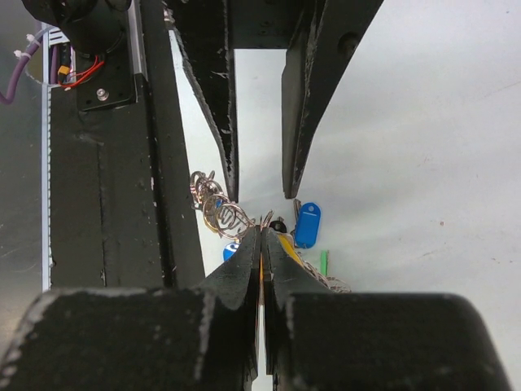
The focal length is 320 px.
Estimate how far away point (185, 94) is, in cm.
40.0
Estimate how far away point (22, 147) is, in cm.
38.9
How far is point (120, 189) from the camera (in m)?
0.360
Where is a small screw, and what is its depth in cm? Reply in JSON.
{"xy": [102, 94], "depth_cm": 38.6}
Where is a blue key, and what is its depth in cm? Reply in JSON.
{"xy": [308, 223], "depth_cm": 32.9}
